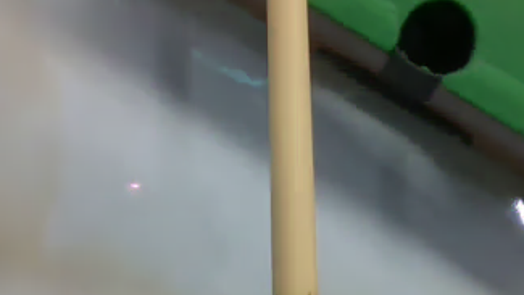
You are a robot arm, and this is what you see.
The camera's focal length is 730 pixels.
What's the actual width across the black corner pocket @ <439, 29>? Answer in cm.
The black corner pocket @ <439, 29> is approximately 3.4 centimetres in width.
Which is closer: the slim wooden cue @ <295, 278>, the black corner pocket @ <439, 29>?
Between the slim wooden cue @ <295, 278> and the black corner pocket @ <439, 29>, the one closer to the camera is the slim wooden cue.
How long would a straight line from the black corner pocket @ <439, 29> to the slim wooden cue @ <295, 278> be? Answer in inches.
The direct distance between the black corner pocket @ <439, 29> and the slim wooden cue @ <295, 278> works out to 8.2 inches.
